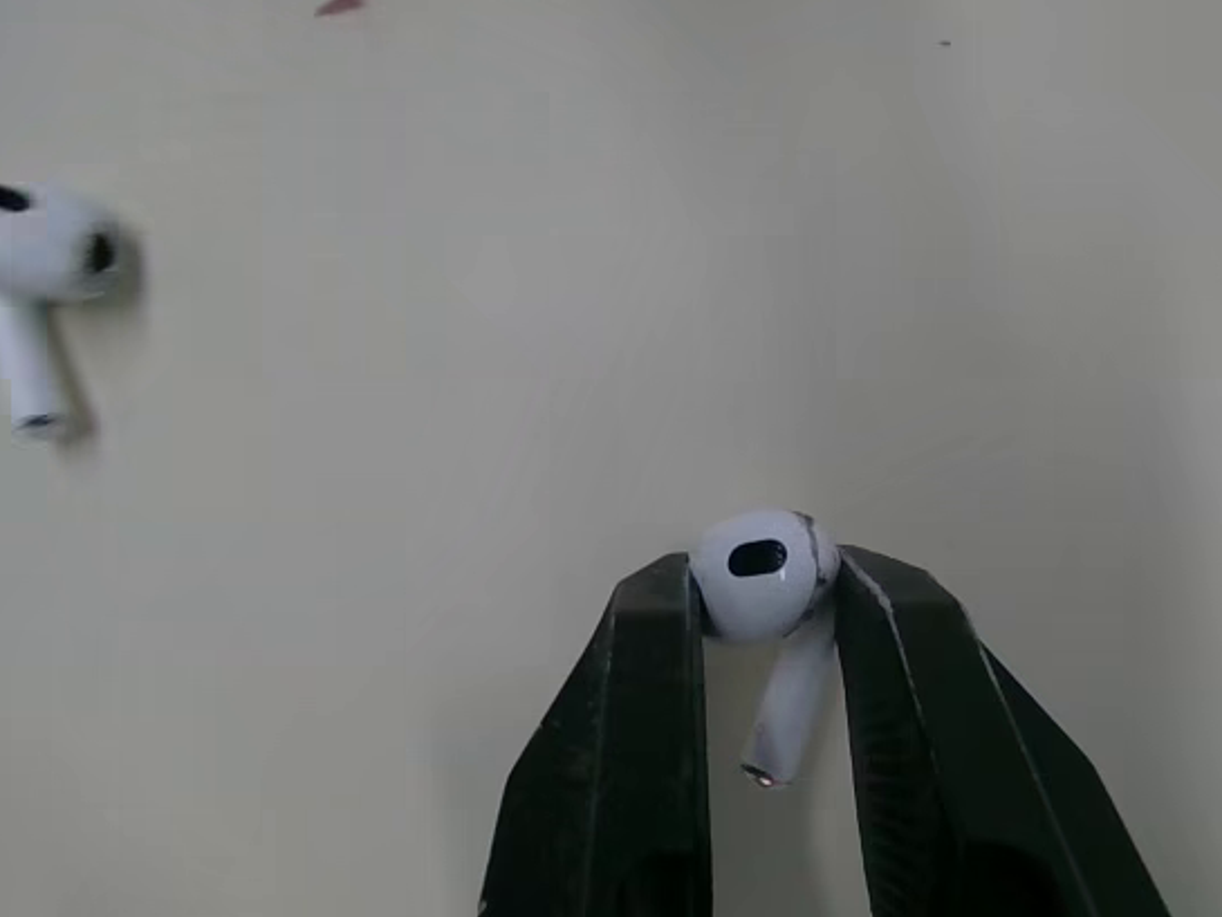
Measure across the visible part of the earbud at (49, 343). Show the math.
Actual size ≈ 3.3 cm
Endpoints: (49, 189), (49, 436)
Apparent size = 436 - 189 = 247 px
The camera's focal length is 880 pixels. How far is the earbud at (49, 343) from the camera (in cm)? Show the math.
Distance = focal length × actual size / apparent size = 880 × 3.3 / 247 = 11.8 cm
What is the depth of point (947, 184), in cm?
11.2
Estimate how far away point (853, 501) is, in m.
0.107
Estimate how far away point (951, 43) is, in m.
0.113
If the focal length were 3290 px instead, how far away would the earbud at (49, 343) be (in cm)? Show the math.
Distance = focal length × actual size / apparent size = 3290 × 3.3 / 247 = 44.0 cm
